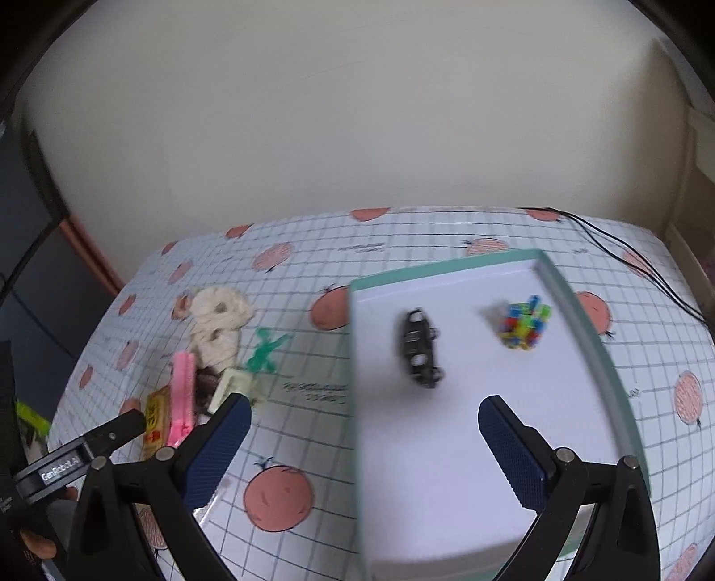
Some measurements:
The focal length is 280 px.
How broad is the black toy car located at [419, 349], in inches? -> Around 1.2 inches across.
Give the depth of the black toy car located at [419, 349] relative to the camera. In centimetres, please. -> The depth is 22.1 centimetres.
